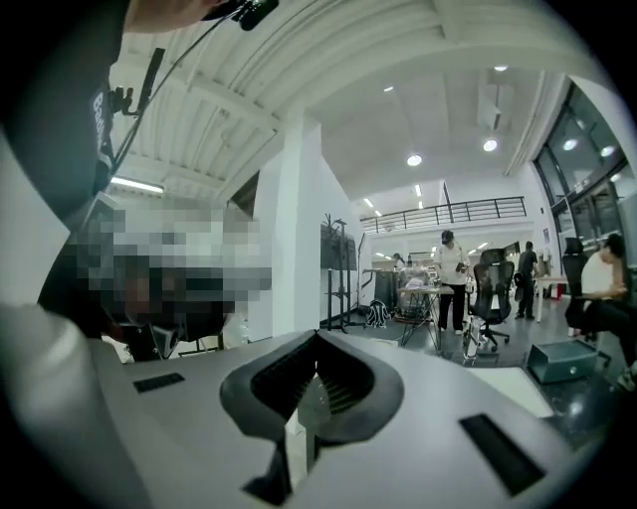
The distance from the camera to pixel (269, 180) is 1.61 m.
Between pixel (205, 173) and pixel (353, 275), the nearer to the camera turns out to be pixel (205, 173).
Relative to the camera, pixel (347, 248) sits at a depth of 2.47 m.
